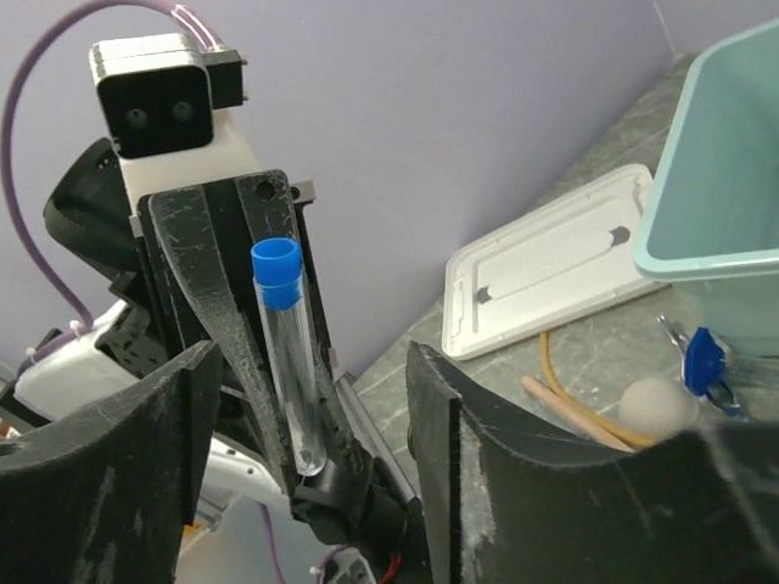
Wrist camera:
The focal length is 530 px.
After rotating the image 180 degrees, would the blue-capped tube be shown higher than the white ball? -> no
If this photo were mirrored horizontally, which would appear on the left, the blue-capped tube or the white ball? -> the white ball
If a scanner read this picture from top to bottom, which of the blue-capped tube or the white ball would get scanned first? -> the blue-capped tube
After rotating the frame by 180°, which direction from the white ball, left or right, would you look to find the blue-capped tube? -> right
